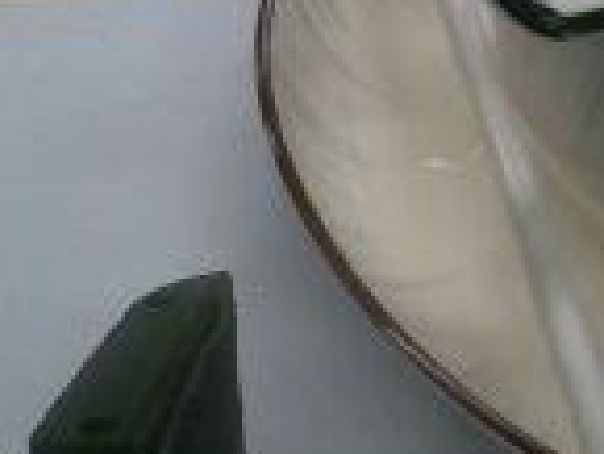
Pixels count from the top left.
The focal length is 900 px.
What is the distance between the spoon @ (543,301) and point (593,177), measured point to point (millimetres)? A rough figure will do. 22 millimetres
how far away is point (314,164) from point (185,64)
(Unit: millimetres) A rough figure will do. 55 millimetres
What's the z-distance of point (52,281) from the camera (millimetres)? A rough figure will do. 163 millimetres
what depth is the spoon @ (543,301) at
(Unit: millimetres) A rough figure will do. 125 millimetres
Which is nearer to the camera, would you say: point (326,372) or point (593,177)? Point (593,177)
